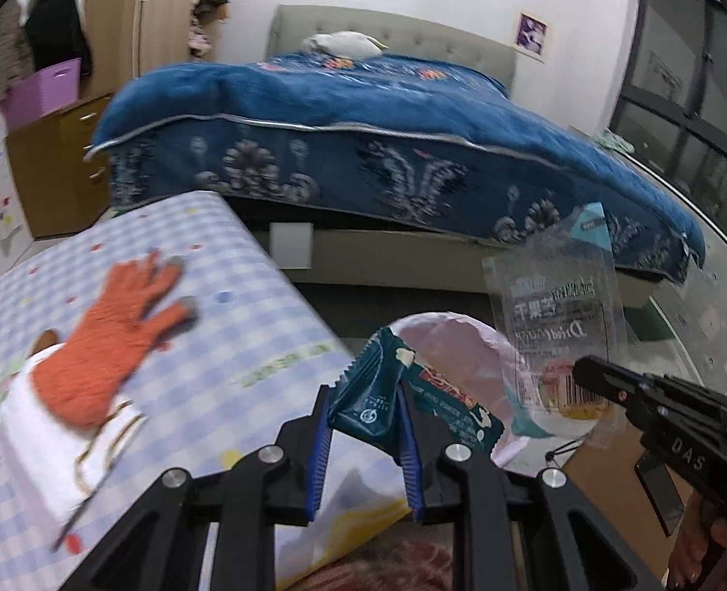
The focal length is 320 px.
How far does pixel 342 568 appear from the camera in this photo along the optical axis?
129 millimetres

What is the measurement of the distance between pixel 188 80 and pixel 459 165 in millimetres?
496

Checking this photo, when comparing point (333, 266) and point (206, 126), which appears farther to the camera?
point (333, 266)

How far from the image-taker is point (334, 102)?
1.464ft

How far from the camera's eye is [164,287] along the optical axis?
0.250 m

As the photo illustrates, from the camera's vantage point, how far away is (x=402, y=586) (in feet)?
0.397

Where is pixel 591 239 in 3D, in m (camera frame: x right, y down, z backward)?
(0.131, -0.035, -0.148)

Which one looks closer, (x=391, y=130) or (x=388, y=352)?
(x=388, y=352)

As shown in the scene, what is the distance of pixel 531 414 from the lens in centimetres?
18.4

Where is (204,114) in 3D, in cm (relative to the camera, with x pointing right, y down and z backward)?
(-26.1, -30.4, -41.7)

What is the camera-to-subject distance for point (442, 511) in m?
0.059

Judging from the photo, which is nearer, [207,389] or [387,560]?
[387,560]

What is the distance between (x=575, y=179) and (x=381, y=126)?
0.427m

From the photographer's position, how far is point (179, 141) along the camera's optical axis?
44.4cm

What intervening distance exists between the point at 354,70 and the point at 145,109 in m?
1.564

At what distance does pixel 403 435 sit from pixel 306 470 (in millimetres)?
34

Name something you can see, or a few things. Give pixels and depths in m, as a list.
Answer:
- checked-cloth table [240, 301]: 0.263 m
- crumpled teal snack wrapper [372, 391]: 0.106 m
- pink-lined trash bin [447, 342]: 0.529 m
- orange glove [111, 337]: 0.197 m
- blue quilt [364, 125]: 0.460 m

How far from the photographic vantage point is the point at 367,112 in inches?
17.99
